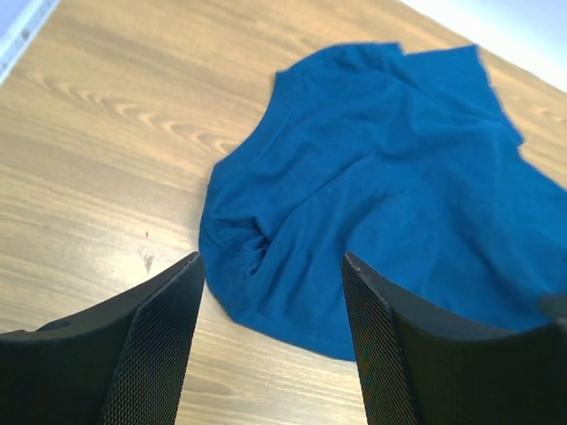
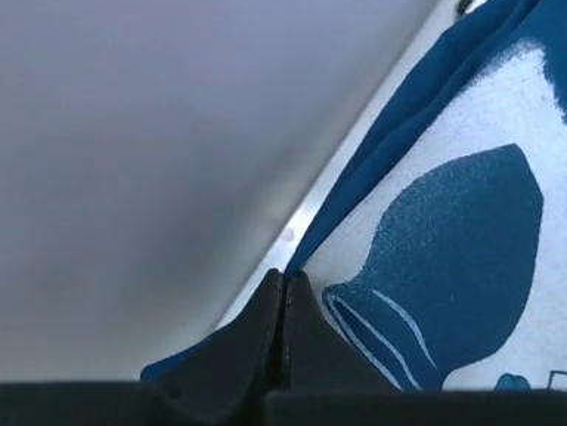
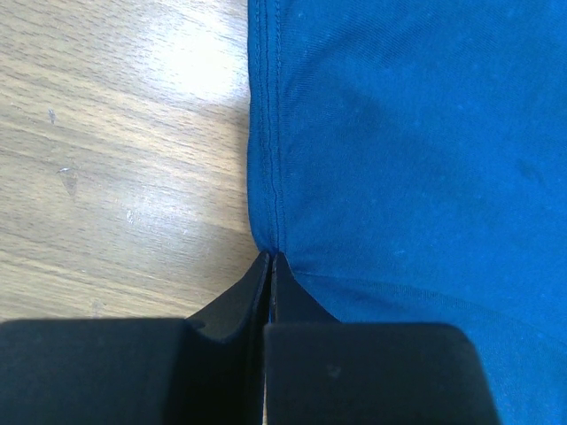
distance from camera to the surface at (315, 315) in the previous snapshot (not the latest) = 4.3 inches
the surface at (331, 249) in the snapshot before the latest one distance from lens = 6.6 inches
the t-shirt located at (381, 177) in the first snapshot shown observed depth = 15.1 inches
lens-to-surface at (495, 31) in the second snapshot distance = 7.3 inches
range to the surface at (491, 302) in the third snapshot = 6.4 inches
